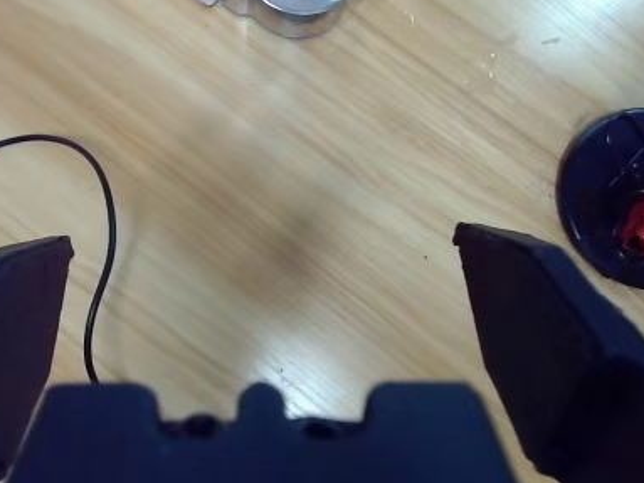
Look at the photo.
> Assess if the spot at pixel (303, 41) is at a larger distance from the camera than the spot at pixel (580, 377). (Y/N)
Y
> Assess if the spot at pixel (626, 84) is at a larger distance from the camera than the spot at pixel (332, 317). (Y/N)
Y
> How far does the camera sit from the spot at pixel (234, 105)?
Its depth is about 30 cm.
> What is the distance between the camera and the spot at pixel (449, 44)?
Close to 33 cm.
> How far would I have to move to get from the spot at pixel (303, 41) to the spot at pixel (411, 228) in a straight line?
Roughly 13 cm in a straight line.
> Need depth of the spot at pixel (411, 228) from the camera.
It's roughly 31 cm from the lens.
